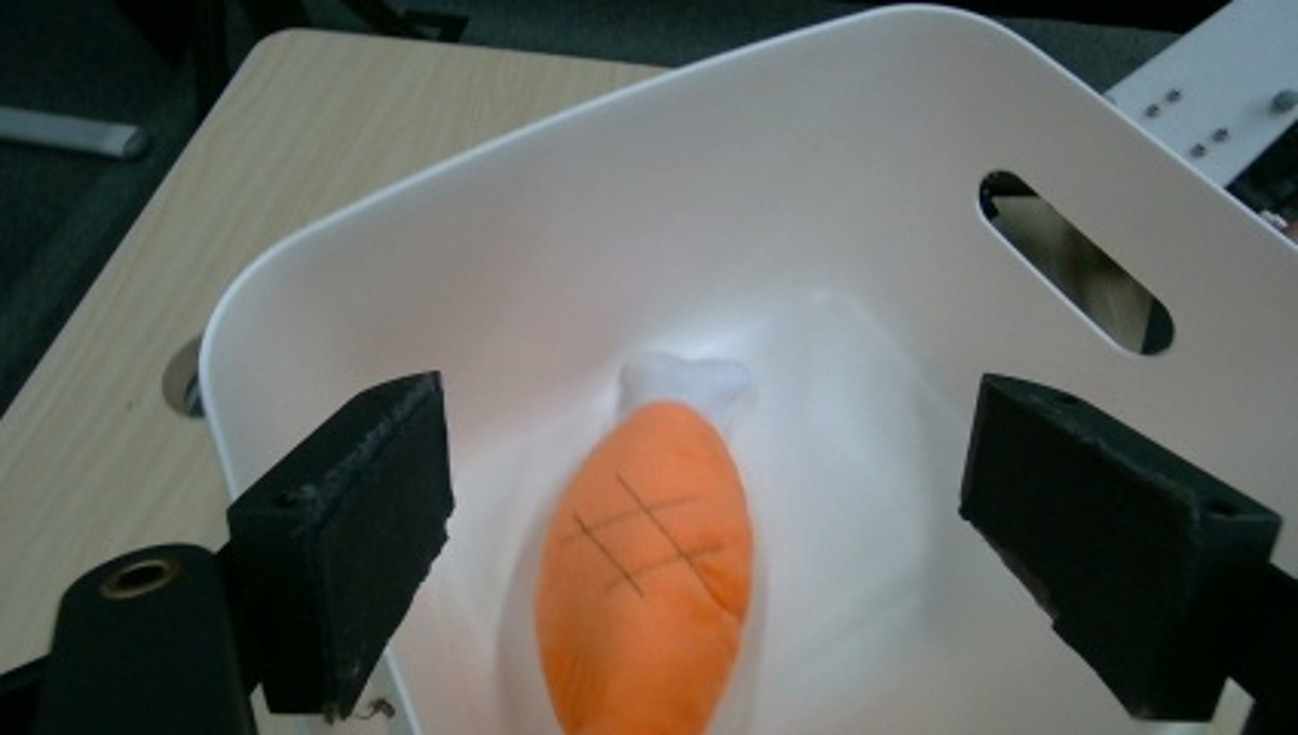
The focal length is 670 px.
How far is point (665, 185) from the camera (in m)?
0.235
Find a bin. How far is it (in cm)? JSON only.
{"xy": [855, 139], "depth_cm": 25.8}
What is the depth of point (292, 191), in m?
0.369
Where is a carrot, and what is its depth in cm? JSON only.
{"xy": [650, 577], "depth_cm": 21.2}
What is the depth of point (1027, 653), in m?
0.257
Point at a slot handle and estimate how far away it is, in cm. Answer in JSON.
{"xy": [1072, 261], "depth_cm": 32.0}
